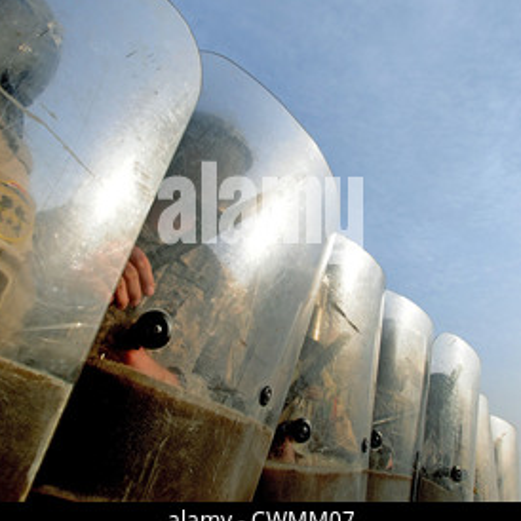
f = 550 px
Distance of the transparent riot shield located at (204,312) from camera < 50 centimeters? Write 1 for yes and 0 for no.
0
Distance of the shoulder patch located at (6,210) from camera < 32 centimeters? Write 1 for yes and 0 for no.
0
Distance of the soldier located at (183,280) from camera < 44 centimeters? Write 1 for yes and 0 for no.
0
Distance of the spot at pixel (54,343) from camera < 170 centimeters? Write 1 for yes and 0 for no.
1
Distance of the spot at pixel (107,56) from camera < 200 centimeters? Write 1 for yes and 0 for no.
1
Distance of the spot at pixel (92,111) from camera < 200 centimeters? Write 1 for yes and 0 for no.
1
